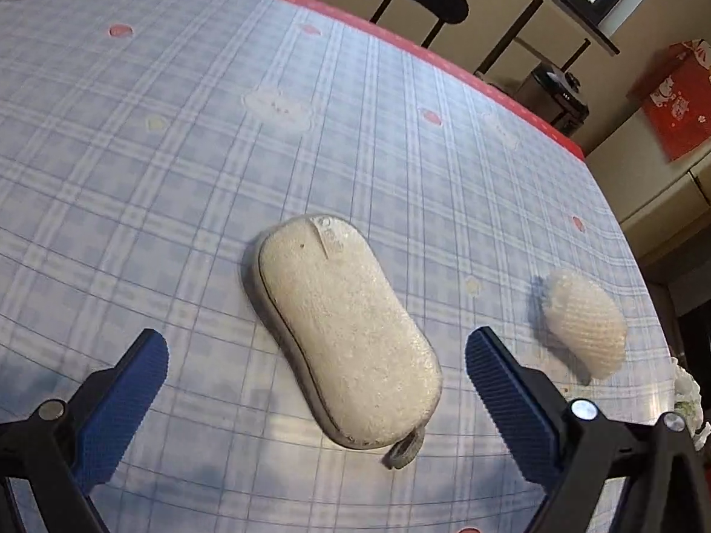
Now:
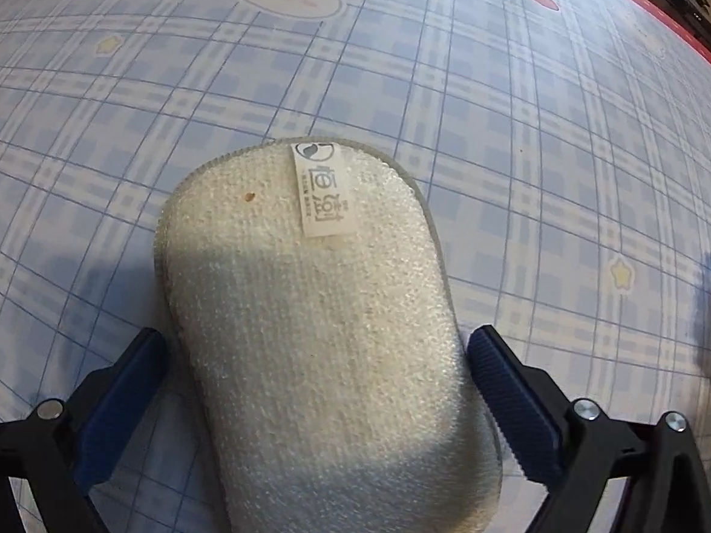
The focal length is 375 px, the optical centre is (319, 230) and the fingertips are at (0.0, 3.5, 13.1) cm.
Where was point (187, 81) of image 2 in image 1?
[228, 168]
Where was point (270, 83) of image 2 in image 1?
[280, 176]
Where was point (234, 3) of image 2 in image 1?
[244, 111]
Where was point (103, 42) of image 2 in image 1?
[151, 121]
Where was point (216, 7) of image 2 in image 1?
[233, 112]
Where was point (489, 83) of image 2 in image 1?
[395, 182]
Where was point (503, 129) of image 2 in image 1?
[402, 209]
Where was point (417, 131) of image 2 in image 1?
[359, 210]
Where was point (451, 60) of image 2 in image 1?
[375, 167]
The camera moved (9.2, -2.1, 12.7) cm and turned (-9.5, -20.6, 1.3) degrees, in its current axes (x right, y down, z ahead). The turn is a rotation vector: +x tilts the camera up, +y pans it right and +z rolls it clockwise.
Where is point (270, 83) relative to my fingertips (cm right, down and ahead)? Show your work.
In image 1: (280, 176)
Lens distortion: small
With the camera's turn undone = (280, 176) rotated by (9.5, 20.6, -1.3) degrees = (417, 107)
Parallax in x = 417 - 270 = 147 px
Pixels from centre = 417 - 319 = 98 px
Depth = (focal length * move right - pixels from centre * move ahead) / parallax = (375 * 9.2 - 98 * 12.7) / 147 = (3450 - 1244.6) / 147 = 2205.4 / 147 = 15.0 cm
Right of the camera: about -2.1 cm
Down from the camera: about -6.3 cm
Offset = (right, down, depth) - fingertips = (-2.1, -6.3, 15.0) - (0.0, 3.5, 13.1) = (-2.1, -9.8, 1.9) cm
Would the fingertips close on that exact spot? no
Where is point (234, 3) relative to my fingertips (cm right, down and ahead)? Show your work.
In image 1: (244, 111)
Lens distortion: too large to triangulate
Depth by eye: about 16.2 cm
Right of the camera: about -4.3 cm
Down from the camera: about -11.6 cm
Offset = (right, down, depth) - fingertips = (-4.3, -11.6, 16.2) - (0.0, 3.5, 13.1) = (-4.3, -15.1, 3.1) cm
Would the fingertips close on that exact spot? no
